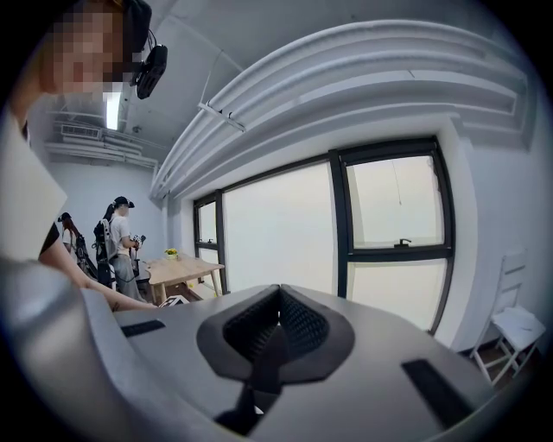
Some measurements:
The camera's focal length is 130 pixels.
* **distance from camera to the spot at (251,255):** 5.1 feet
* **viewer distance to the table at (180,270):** 3.7 feet
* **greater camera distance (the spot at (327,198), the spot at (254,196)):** The spot at (254,196)
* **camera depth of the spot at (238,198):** 5.6 feet
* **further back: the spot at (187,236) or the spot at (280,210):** The spot at (187,236)
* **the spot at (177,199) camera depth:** 7.4 feet
